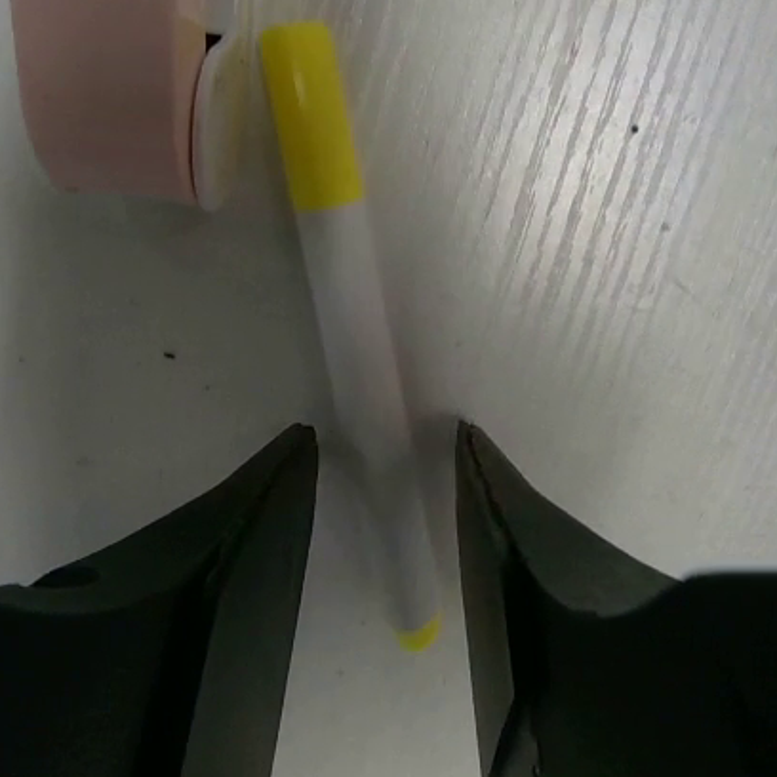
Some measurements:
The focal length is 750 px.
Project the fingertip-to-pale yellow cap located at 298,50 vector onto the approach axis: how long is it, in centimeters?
3.7 centimeters
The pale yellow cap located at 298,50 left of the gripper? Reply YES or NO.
YES
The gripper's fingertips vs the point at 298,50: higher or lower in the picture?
lower
